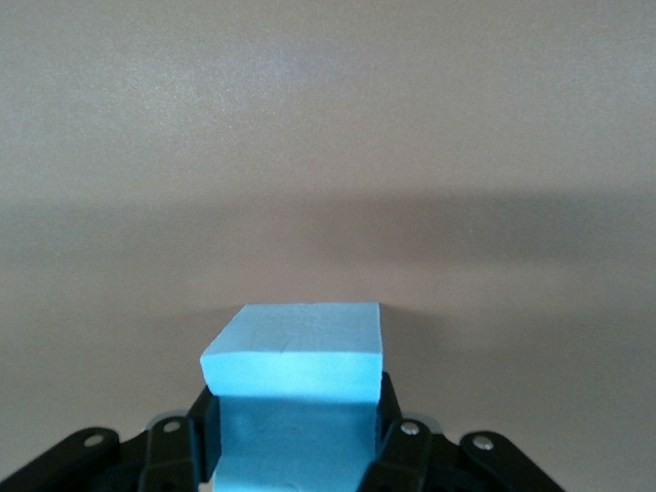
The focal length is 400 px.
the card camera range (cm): Not in this picture.
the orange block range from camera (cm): Not visible.
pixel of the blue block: x=297, y=374
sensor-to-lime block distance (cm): Can't see any lime block.
